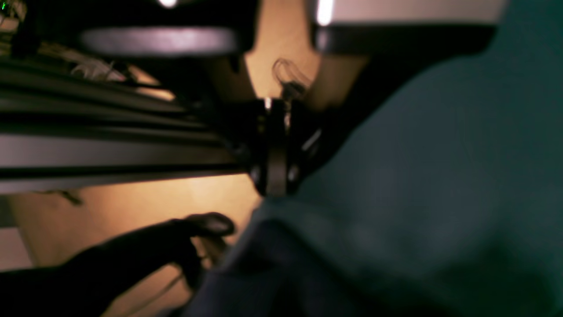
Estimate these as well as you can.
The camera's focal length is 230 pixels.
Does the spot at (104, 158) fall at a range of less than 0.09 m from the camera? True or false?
false
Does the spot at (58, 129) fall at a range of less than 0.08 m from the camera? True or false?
false
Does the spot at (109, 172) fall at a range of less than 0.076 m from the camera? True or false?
false
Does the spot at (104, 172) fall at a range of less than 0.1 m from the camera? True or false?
false
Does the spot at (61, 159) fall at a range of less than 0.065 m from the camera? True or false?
false
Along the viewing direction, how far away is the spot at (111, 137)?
The distance from the camera to the spot at (111, 137) is 16.5 cm.
